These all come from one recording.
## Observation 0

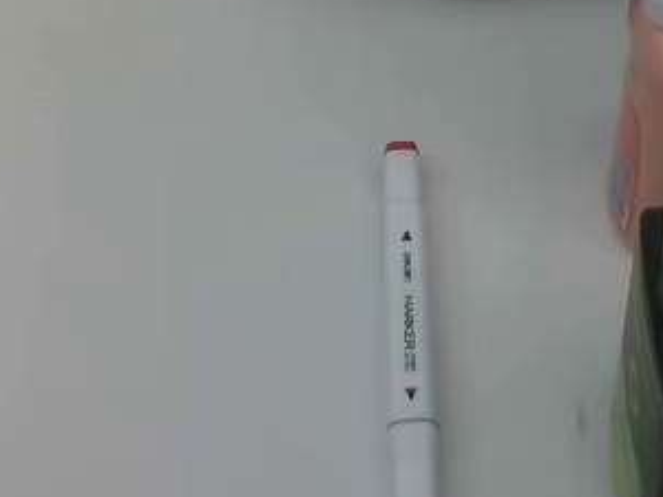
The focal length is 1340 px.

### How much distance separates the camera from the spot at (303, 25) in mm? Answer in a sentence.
The depth is 527 mm.

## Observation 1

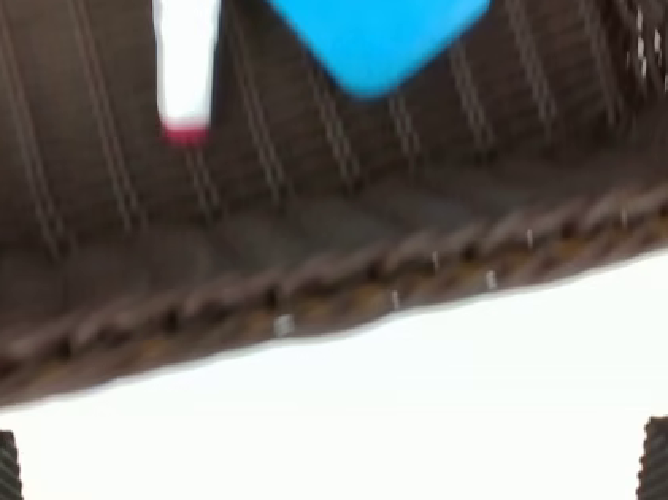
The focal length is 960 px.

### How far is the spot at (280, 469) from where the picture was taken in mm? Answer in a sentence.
Its depth is about 285 mm.

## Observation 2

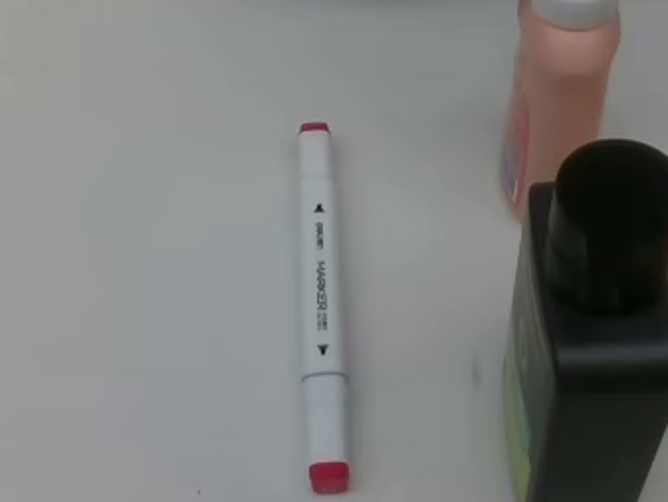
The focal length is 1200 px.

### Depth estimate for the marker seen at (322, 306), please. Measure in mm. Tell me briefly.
Approximately 416 mm.

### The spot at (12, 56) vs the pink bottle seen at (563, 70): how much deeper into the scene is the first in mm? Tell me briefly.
Looks like 126 mm.

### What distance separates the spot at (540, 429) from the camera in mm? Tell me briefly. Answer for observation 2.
Approximately 332 mm.

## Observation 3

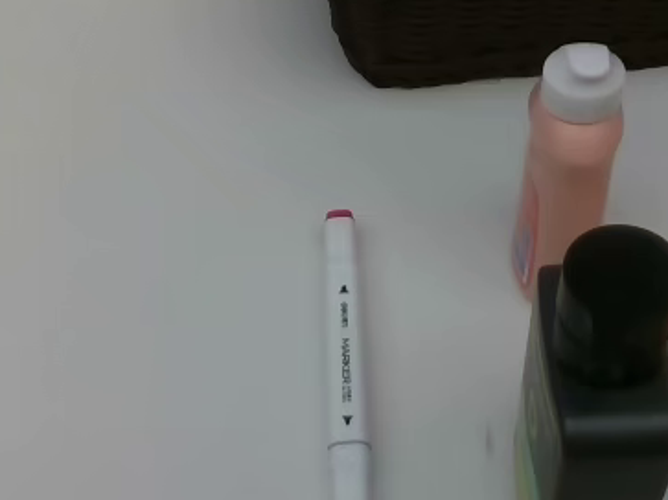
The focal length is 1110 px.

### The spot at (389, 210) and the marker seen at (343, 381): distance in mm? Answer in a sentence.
That's roughly 102 mm.

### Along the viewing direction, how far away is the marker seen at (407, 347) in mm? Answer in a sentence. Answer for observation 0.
The marker seen at (407, 347) sits about 414 mm away.

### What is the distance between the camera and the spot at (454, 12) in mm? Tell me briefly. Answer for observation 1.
Depth: 251 mm.

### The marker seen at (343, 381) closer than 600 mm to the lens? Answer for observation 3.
yes

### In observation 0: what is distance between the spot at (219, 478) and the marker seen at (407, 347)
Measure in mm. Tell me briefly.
About 69 mm.

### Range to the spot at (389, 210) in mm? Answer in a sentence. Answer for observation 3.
I'd estimate 487 mm.

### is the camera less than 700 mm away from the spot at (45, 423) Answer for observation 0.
yes

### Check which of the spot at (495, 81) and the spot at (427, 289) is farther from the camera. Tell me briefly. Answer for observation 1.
Looks like the spot at (495, 81).

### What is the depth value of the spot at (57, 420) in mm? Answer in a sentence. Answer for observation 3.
The spot at (57, 420) sits about 426 mm away.

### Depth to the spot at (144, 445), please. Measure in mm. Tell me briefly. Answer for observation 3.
417 mm, roughly.

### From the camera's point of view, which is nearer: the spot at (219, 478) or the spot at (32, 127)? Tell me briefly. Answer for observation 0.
The spot at (219, 478), I think.

